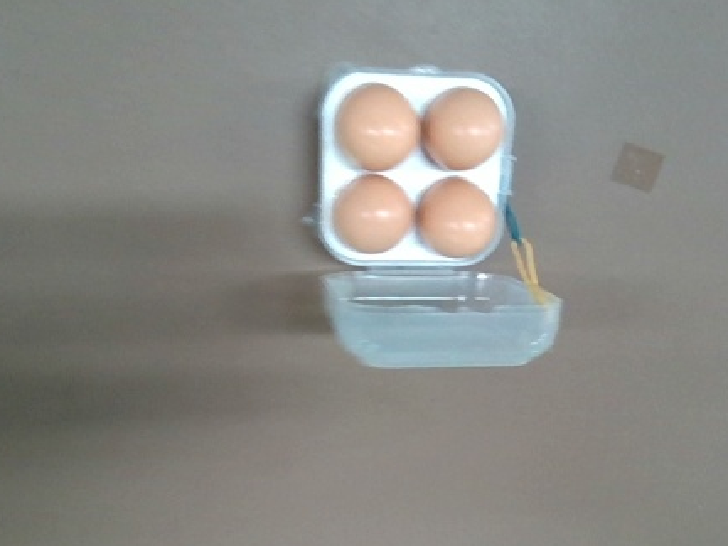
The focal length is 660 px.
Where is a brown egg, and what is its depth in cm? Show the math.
Pixel: (462, 125)
Edges: (463, 88), (463, 169)
Apparent size = 169 - 88 = 81 px
Actual size ≈ 4.0 cm
Distance = focal length × actual size / apparent size = 660 × 4.0 / 81 = 32.6 cm
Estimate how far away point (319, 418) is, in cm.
42.7
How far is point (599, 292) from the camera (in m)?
0.426
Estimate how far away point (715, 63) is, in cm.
38.2
